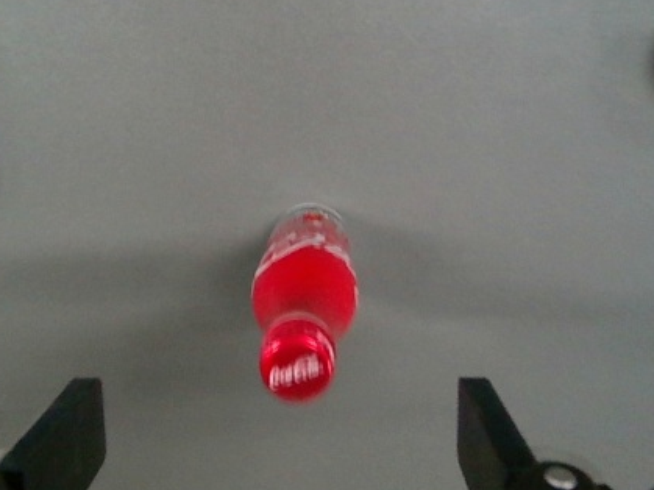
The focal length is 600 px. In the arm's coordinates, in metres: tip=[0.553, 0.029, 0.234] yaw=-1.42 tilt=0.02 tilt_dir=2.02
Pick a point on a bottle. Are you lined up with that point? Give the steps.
Bottle: pixel (306, 291)
Where the gripper would land: (296, 257)
Offset right in the picture: about 0.006 m
Offset up in the picture: about -0.009 m
Picture right, in the arm's axes = (cos(yaw), sin(yaw)) = (cos(-1.42), sin(-1.42)) = (0.150, -0.989)
Picture up, in the arm's axes = (-sin(yaw), cos(yaw)) = (0.989, 0.150)
Move = offset right * picture right + offset up * picture up = 0.006 * (0.150, -0.989) + (-0.009) * (0.989, 0.150) = (-0.008, -0.007) m
New position = tip + move = (0.553, 0.029) + (-0.008, -0.007) = (0.545, 0.022) m
Length of the move = sqrt((-0.008)^2 + (-0.007)^2) = 0.011 m
Lined up (within 0.02 m)? 0.011 < 0.02, so yes
